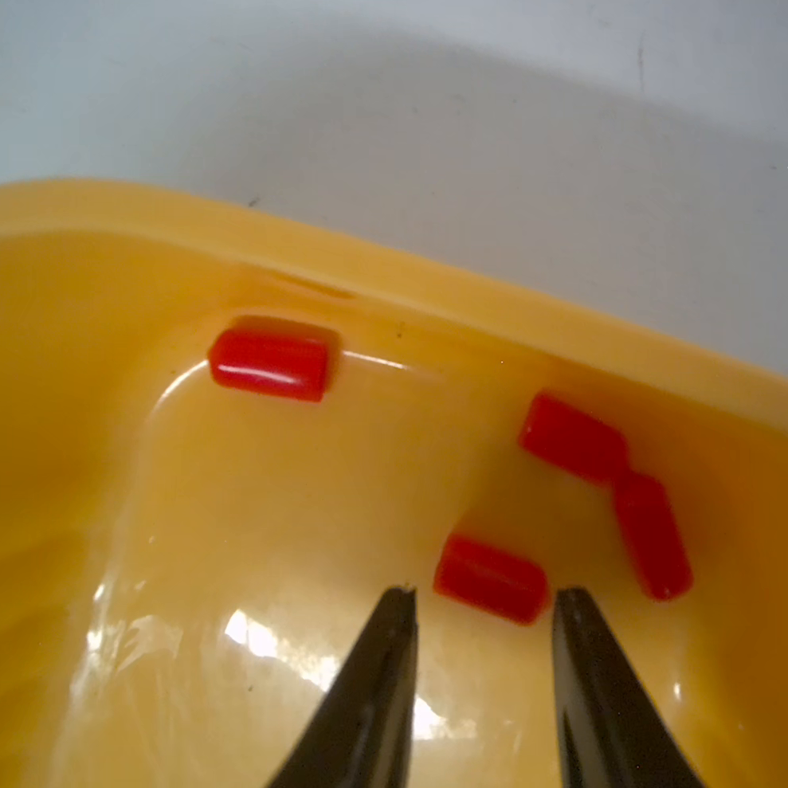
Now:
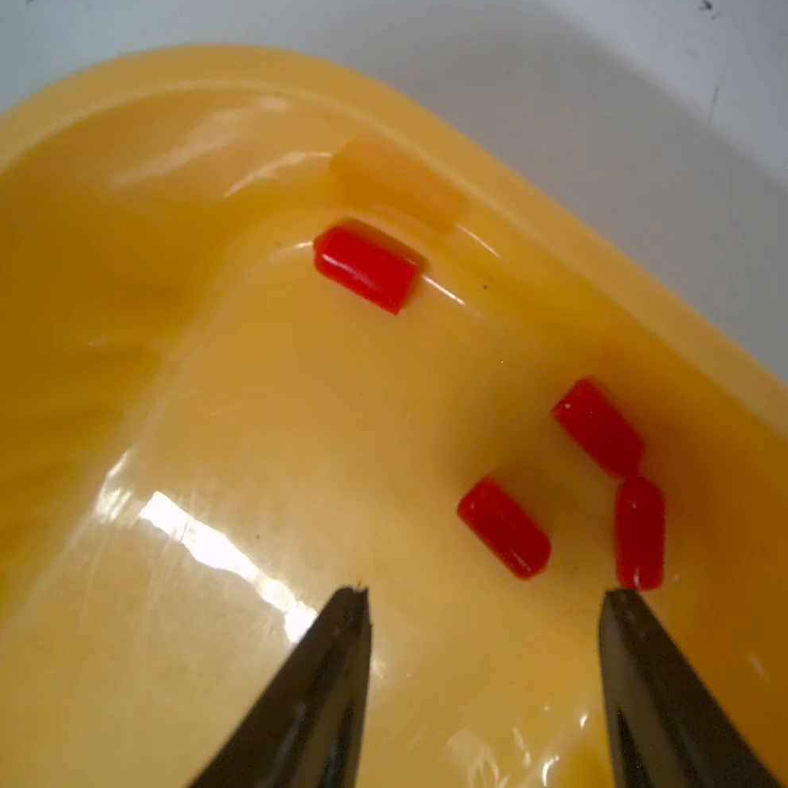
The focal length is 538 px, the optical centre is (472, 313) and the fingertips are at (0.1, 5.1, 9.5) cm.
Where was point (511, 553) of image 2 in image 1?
[503, 602]
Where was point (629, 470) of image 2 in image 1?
[618, 470]
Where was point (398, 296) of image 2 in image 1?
[318, 381]
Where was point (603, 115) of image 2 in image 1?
[522, 120]
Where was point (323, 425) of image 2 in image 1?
[277, 539]
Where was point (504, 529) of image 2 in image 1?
[487, 581]
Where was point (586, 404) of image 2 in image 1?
[547, 420]
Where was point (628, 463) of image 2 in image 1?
[614, 463]
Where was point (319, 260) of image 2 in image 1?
[219, 374]
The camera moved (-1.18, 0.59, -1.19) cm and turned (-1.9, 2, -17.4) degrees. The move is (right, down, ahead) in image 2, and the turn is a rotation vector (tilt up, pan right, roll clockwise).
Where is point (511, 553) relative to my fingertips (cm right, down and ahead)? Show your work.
In image 1: (503, 602)
Lens distortion: small, but non-square pixels can throw off triangulation
Depth ≈ 12.9 cm
Right of the camera ≈ 0.9 cm
Down from the camera ≈ 5.4 cm
From the fingertips = (right, down, depth) - fingertips = (0.9, 5.4, 12.9) - (0.1, 5.1, 9.5) = (0.8, 0.3, 3.4) cm
Between the fingers? no
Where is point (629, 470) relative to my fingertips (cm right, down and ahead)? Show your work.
In image 1: (618, 470)
Lens distortion: small, but non-square pixels can throw off triangulation
Depth ≈ 13.3 cm
Right of the camera ≈ 3.9 cm
Down from the camera ≈ 3.6 cm
From the fingertips = (right, down, depth) - fingertips = (3.9, 3.6, 13.3) - (0.1, 5.1, 9.5) = (3.8, -1.5, 3.8) cm
Between the fingers? no
